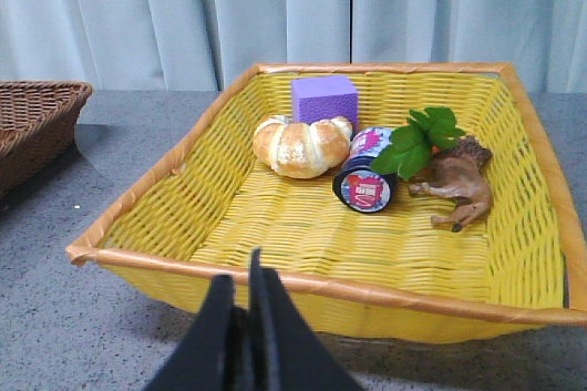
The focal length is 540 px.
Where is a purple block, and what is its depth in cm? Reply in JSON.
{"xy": [326, 96], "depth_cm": 52.9}
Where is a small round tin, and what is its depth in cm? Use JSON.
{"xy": [363, 188], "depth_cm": 45.3}
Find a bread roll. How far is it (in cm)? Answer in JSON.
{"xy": [304, 145], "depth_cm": 49.7}
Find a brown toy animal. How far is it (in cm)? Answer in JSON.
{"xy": [454, 184], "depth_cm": 44.3}
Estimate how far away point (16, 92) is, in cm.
68.9
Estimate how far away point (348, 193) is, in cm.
46.1
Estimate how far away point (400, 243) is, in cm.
42.5
